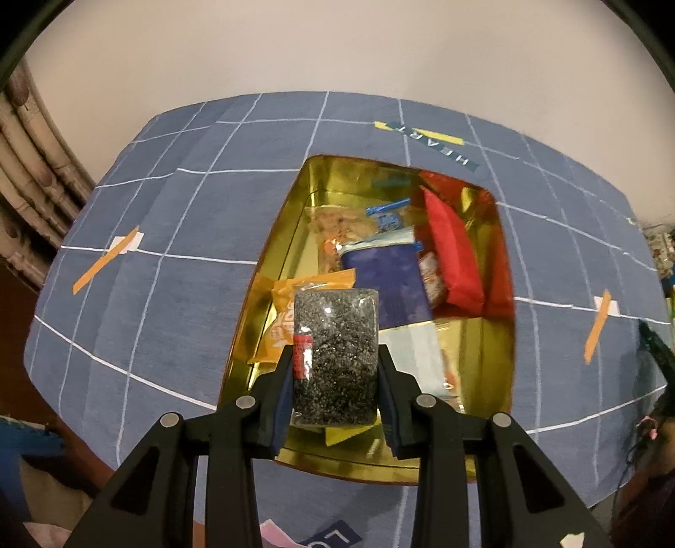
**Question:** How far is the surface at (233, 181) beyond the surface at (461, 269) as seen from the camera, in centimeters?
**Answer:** From the camera, the surface at (233, 181) is more distant than the surface at (461, 269) by 9.3 cm.

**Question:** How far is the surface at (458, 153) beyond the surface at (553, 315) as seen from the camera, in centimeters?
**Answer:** From the camera, the surface at (458, 153) is more distant than the surface at (553, 315) by 10.1 cm.

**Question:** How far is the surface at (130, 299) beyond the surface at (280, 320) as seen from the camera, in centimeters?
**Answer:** From the camera, the surface at (130, 299) is more distant than the surface at (280, 320) by 3.7 cm.

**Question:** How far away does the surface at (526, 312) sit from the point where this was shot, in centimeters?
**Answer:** From the viewpoint of this photo, the surface at (526, 312) is 20.0 cm away.

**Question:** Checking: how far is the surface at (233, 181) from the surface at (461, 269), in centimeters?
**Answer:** The surface at (461, 269) lies at a distance from the surface at (233, 181) of about 25.7 cm.

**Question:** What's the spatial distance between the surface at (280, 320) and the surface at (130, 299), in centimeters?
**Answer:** The real-world distance between the surface at (280, 320) and the surface at (130, 299) is approximately 17.7 cm.

